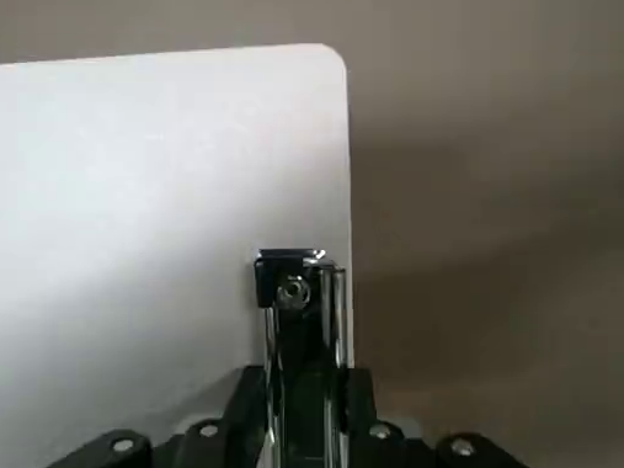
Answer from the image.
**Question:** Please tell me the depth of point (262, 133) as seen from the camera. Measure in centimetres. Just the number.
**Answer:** 15

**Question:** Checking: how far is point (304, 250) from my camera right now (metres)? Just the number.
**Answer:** 0.15

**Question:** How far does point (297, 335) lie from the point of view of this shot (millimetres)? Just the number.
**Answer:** 144

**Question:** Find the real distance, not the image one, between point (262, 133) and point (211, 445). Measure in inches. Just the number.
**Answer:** 3

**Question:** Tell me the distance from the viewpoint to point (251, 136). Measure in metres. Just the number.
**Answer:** 0.15

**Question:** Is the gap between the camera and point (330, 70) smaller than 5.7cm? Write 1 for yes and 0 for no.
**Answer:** 0

